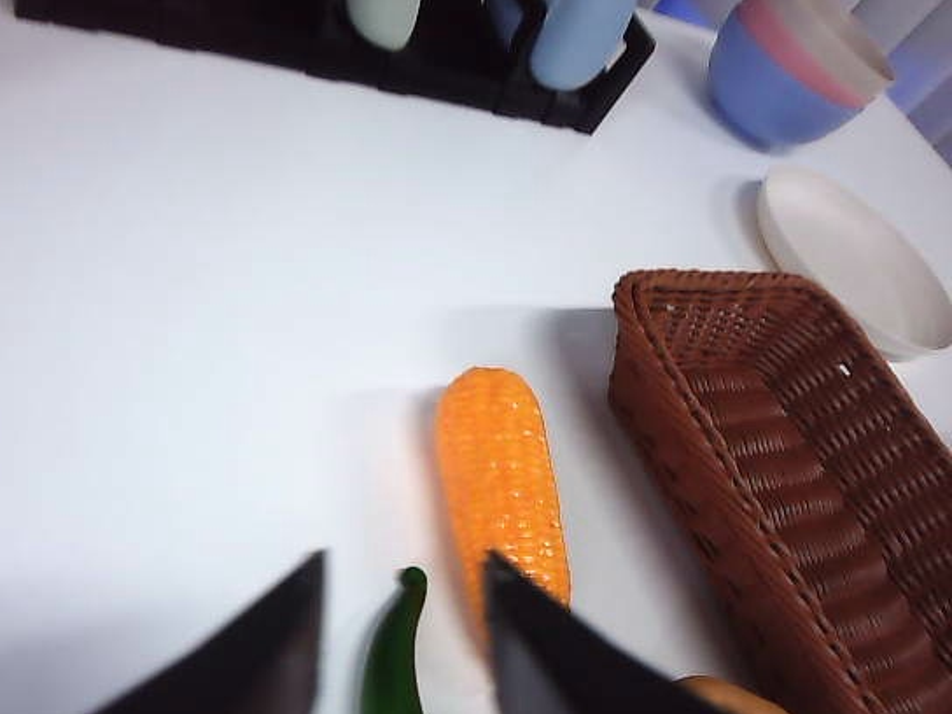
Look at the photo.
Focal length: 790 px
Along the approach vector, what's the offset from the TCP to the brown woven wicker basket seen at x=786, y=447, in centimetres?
Still 30.6 cm.
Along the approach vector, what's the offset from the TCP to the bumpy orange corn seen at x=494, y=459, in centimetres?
Still 18.4 cm.
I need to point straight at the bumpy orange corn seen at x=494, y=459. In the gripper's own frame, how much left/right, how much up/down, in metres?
Shift 0.037 m right and 0.058 m down.
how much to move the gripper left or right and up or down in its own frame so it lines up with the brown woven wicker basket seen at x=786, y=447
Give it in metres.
Shift 0.217 m right and 0.103 m down.
